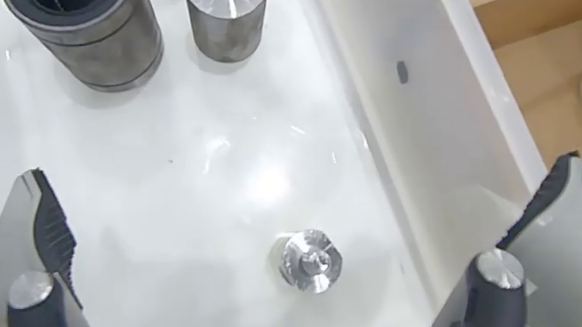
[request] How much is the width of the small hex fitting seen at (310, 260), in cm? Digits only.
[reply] 2.9
